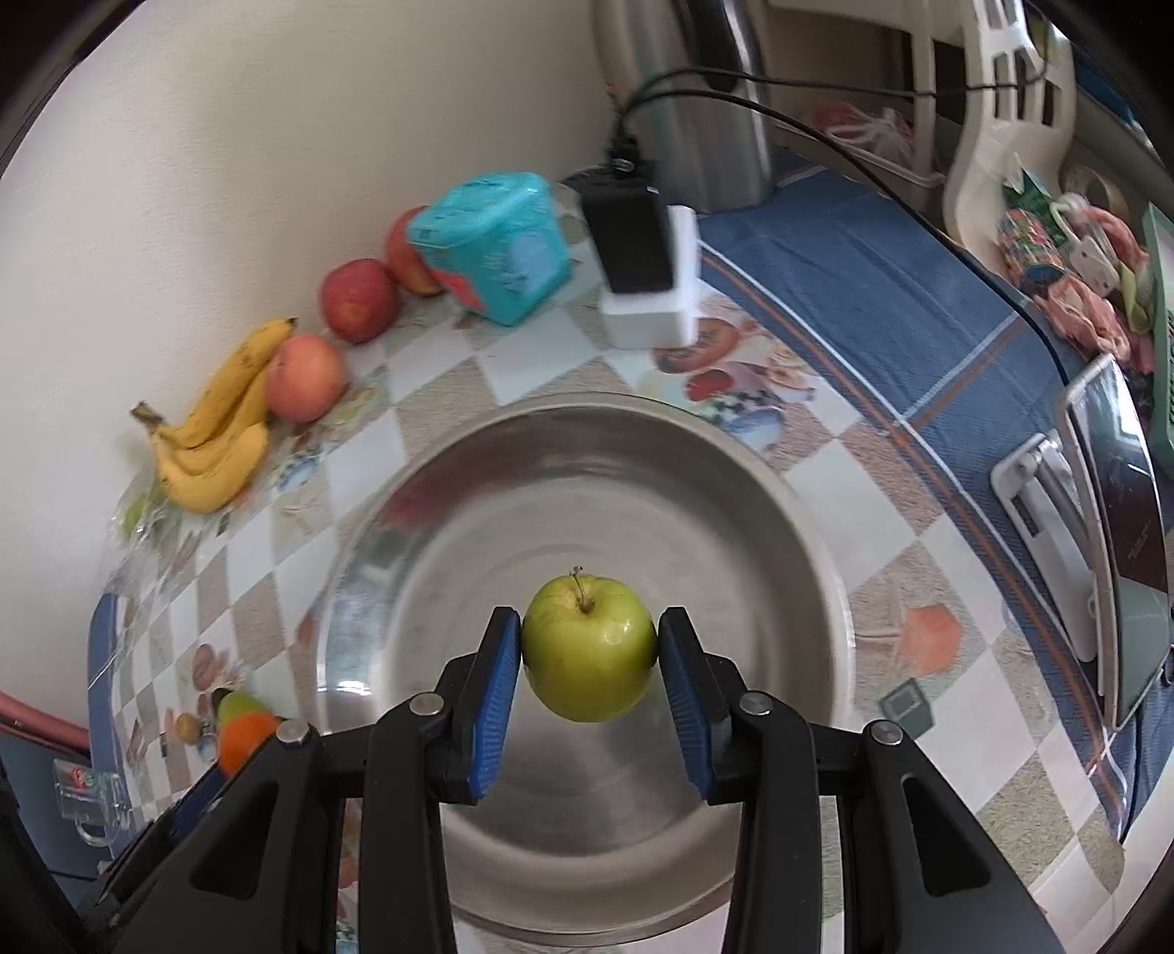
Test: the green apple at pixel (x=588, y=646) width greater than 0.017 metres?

yes

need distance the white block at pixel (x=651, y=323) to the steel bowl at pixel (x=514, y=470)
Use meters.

0.109 metres

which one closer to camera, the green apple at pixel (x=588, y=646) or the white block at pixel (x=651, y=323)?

the green apple

